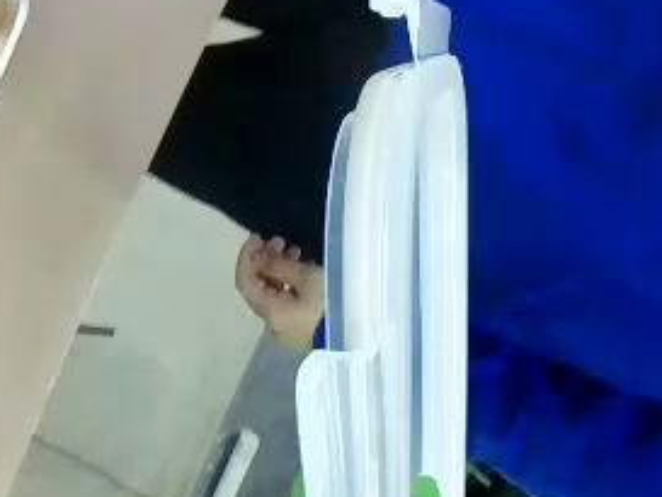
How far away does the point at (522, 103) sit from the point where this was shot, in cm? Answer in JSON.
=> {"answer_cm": 44.6}
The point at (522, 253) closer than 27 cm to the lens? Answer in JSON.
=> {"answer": false}
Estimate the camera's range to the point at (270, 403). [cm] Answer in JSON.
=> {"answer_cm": 204.4}
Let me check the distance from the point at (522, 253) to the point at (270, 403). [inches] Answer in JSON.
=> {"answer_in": 65.5}
